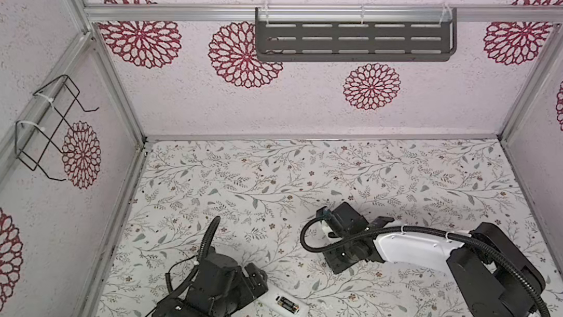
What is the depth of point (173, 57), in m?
1.062
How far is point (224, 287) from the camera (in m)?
0.675
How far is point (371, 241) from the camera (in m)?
0.690
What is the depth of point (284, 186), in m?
1.115
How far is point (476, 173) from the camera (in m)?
1.149
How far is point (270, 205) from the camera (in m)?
1.075
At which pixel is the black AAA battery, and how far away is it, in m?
(287, 304), 0.877 m
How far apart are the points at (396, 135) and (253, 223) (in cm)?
55.7
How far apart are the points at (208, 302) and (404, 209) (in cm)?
61.5
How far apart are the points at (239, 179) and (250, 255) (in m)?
0.252
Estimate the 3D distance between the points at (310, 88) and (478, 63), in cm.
47.8
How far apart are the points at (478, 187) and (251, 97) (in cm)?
71.5
